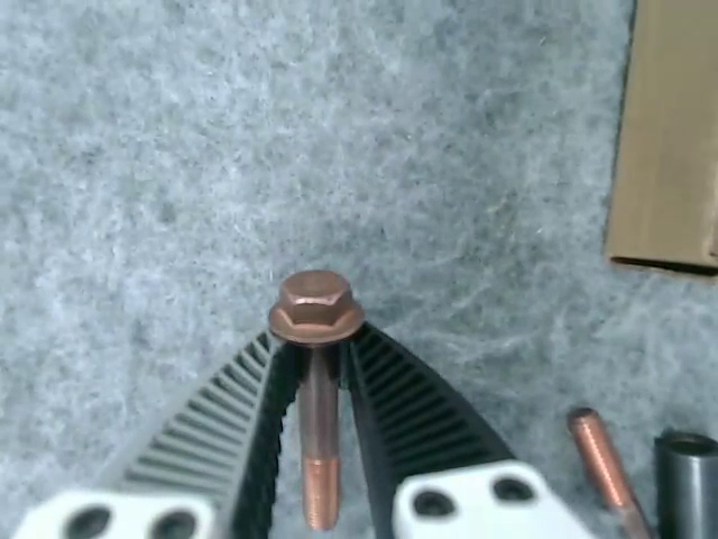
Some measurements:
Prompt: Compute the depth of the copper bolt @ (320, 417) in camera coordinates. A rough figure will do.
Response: 0.12 m

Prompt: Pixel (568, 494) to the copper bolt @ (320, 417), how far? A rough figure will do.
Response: 0.08 m

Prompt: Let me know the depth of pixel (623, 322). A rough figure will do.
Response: 0.14 m

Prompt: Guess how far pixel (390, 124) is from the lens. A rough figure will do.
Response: 0.14 m

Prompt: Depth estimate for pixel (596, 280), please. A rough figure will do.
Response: 0.14 m

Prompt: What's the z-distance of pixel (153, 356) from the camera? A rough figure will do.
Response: 0.13 m

